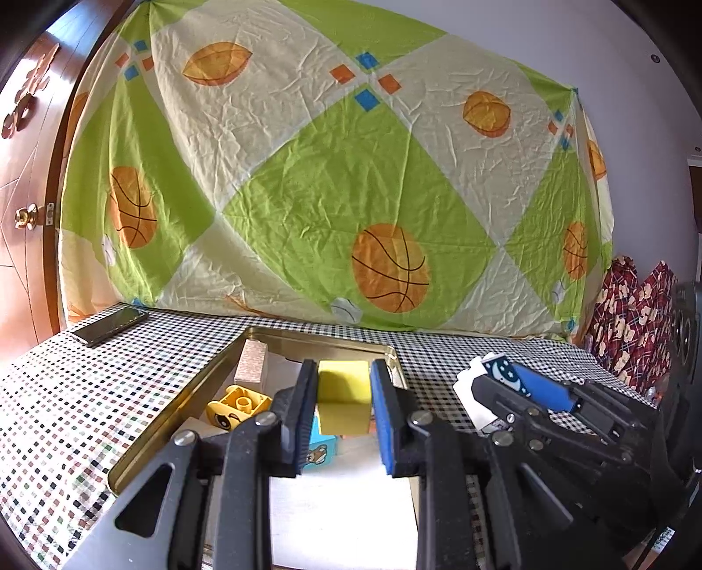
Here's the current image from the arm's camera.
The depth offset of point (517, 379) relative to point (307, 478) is -0.030 m.
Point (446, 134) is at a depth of 0.418 m.
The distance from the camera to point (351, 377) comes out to 0.121 m.
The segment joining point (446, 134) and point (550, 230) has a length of 0.353 m.
